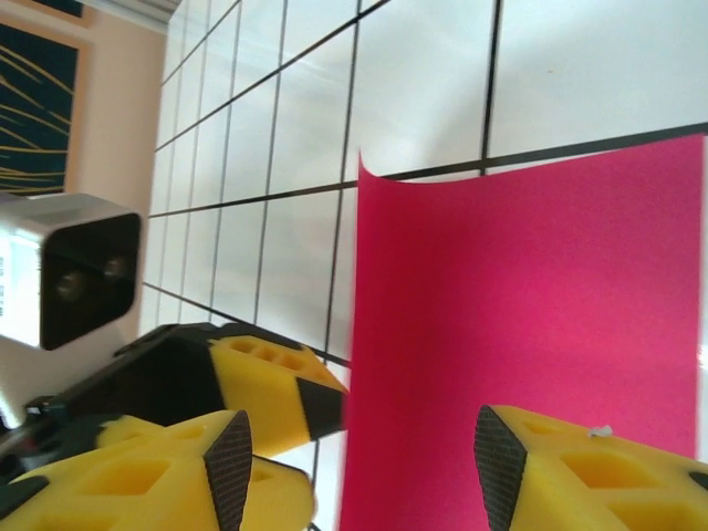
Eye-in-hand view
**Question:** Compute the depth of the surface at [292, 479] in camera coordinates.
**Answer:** Around 12.3 cm

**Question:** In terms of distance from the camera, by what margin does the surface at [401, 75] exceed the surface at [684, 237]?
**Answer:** Around 10.1 cm

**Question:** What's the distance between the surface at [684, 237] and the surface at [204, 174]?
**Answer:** Around 43.3 cm

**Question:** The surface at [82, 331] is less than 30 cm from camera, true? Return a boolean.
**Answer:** True

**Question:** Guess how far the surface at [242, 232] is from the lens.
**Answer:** Around 36.7 cm

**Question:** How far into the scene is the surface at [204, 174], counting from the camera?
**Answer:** Around 46.2 cm

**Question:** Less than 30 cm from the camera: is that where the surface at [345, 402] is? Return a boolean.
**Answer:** True

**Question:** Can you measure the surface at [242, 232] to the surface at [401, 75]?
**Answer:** Around 19.9 cm

